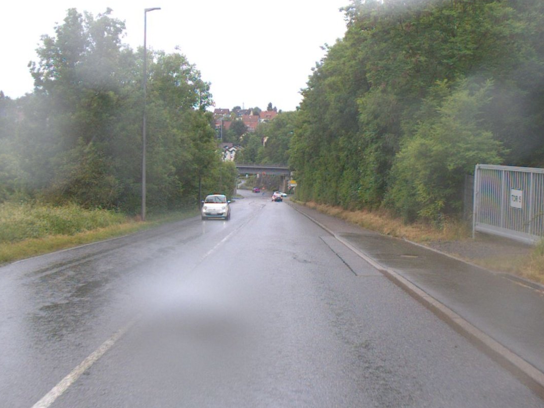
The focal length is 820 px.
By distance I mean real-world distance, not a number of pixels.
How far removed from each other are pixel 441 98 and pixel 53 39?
768 inches

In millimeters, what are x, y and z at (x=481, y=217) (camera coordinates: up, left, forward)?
(-415, -6709, 26064)

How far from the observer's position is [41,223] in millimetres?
23768

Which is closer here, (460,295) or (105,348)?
(105,348)

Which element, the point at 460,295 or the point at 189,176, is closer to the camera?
the point at 460,295

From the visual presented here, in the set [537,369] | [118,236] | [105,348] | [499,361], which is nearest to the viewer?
[537,369]

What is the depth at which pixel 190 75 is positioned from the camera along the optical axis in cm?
4979

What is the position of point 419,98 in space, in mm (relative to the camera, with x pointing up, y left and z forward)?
(4224, -6211, 34283)

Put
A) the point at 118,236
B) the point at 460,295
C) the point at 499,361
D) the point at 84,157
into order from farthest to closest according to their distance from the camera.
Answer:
the point at 84,157
the point at 118,236
the point at 460,295
the point at 499,361

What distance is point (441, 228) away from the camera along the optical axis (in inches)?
1108

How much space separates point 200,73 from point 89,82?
1231 cm

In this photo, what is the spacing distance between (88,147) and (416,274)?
26574 millimetres

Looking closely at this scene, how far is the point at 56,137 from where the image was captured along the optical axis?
4017 cm

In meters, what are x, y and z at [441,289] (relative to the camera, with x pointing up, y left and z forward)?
(-1.21, -2.52, 12.16)

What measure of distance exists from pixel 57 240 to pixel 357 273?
1064 centimetres

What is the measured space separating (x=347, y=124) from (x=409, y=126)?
17488 mm

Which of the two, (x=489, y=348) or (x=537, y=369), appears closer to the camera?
(x=537, y=369)

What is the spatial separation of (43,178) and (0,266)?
23.8m

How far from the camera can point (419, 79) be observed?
32.0m

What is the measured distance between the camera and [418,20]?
104 ft

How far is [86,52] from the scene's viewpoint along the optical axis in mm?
39867

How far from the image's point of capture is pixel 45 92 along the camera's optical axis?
39.7 metres

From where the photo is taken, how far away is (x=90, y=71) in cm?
3845
